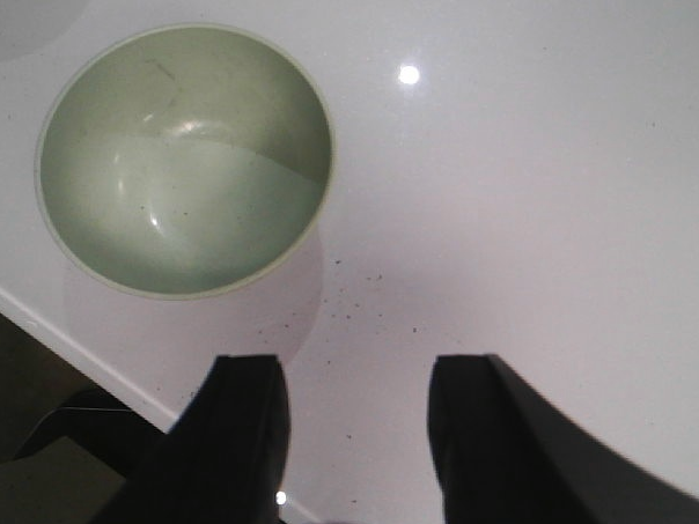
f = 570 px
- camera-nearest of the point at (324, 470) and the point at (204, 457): the point at (204, 457)
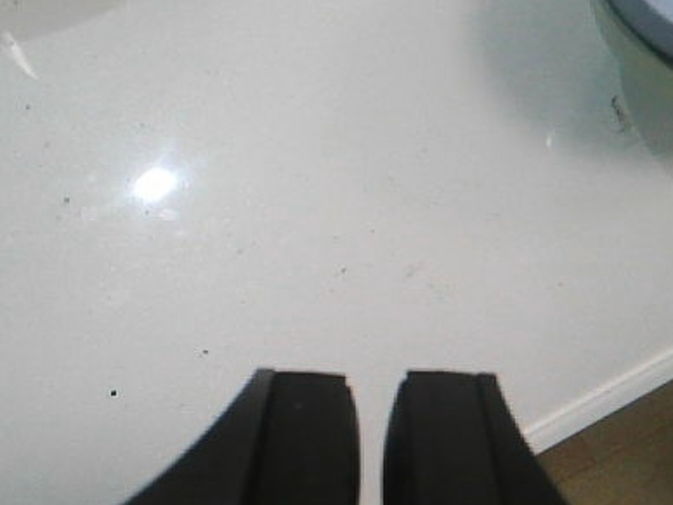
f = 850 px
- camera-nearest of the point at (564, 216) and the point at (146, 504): the point at (146, 504)
